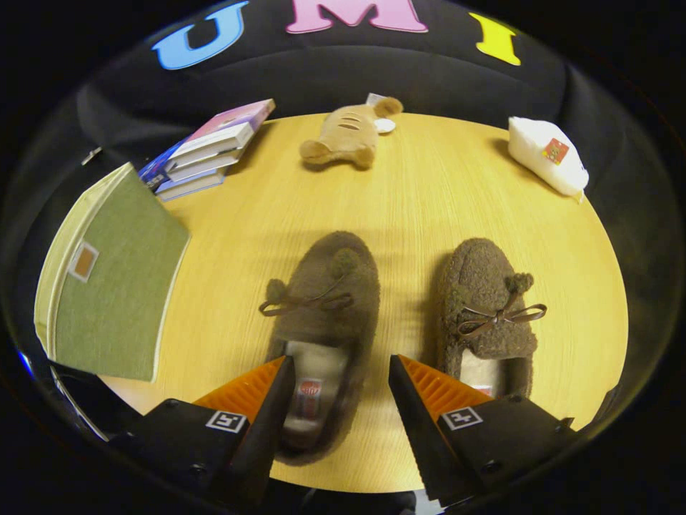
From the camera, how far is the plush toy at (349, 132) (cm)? 32.1 centimeters
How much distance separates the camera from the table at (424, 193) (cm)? 30.6 centimeters
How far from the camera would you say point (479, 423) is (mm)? 51 millimeters
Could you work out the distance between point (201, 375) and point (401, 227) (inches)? 12.7 inches
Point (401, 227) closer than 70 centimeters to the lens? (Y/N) Y
